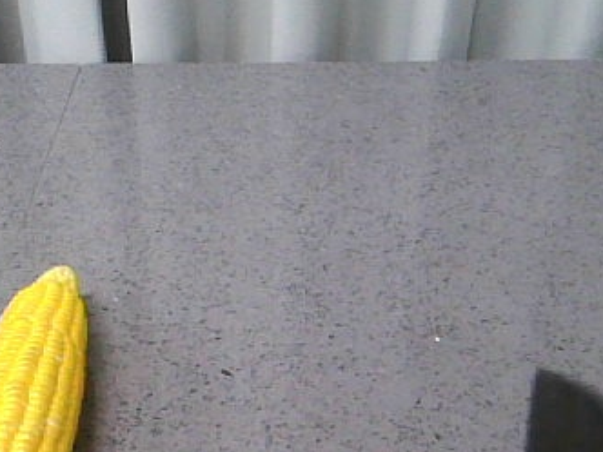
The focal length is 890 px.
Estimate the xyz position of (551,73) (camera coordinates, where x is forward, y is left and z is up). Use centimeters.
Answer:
(71.4, -19.2, 11.8)

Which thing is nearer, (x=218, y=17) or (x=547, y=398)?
(x=547, y=398)

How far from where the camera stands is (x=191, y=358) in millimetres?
429

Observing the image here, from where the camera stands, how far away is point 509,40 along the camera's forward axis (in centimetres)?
74.7

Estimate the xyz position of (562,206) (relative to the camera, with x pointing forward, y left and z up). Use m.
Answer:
(0.555, -0.156, 0.012)

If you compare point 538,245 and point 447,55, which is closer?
point 538,245

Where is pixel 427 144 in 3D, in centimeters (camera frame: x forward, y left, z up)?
(61.6, -8.5, 5.5)

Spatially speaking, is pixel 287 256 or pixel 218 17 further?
pixel 218 17

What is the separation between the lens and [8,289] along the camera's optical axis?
469mm

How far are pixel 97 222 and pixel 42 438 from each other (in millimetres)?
213

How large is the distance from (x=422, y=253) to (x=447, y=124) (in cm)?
16.1

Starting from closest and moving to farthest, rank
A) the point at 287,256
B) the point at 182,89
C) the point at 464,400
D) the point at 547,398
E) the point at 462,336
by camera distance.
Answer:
the point at 547,398 < the point at 464,400 < the point at 462,336 < the point at 287,256 < the point at 182,89

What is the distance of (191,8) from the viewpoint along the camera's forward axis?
716 mm

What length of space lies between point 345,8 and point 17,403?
1.576ft

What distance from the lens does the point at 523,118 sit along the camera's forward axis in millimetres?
650

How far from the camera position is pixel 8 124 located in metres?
0.622

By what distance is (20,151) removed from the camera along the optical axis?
59.1 cm

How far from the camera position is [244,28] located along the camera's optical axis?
0.725 metres

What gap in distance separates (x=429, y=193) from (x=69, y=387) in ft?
0.918

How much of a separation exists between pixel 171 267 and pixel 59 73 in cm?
27.9

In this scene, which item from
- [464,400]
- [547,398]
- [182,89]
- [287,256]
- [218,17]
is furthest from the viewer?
[218,17]

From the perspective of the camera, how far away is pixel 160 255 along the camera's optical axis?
1.638 ft
